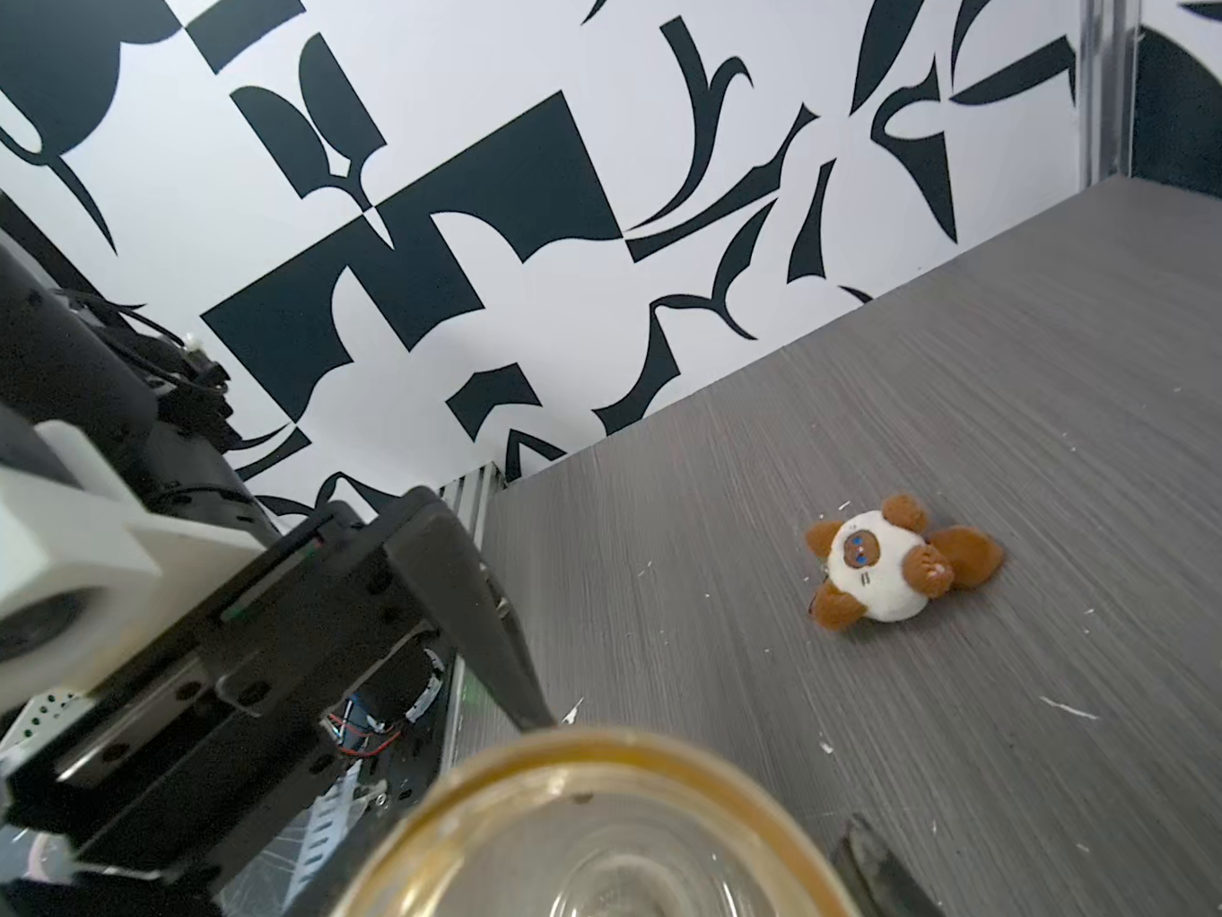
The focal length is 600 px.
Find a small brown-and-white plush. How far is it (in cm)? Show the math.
Position in the image: (896, 564)
Endpoints: (820, 585), (981, 530)
Size in pixels = sqrt((981 - 820)**2 + (585 - 530)**2) = 170 px
Actual size ~ 10.2 cm
Depth = focal length * actual size / size in pixels = 600 * 10.2 / 170 = 36.0 cm
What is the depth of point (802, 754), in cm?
33.8
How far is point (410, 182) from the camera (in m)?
0.58
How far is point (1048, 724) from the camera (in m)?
0.29
